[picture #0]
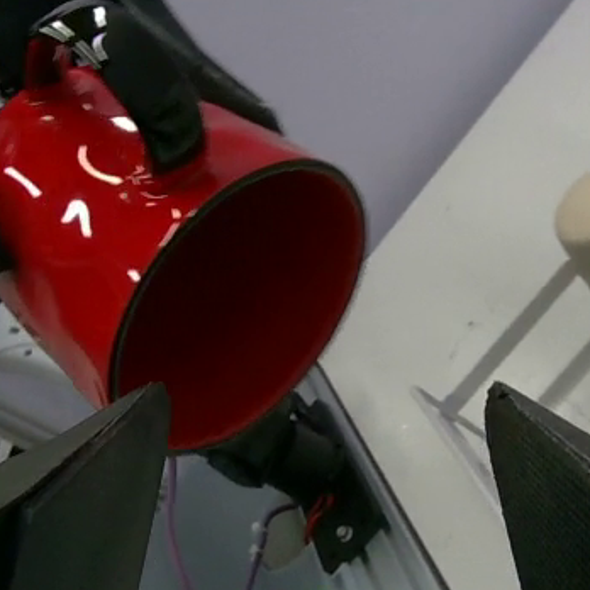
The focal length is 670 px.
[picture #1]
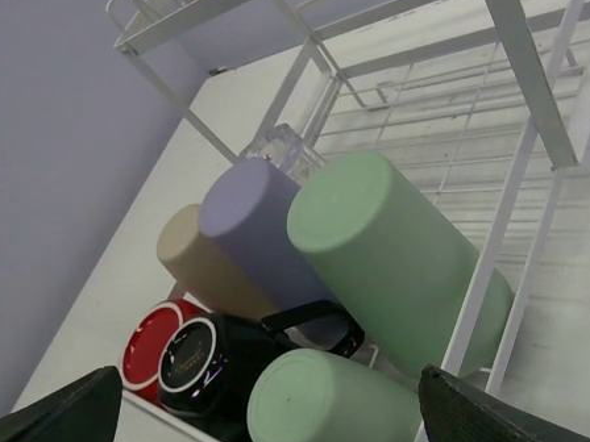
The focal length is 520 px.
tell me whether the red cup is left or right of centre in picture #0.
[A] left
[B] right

A

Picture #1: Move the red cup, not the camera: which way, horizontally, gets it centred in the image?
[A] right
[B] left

A

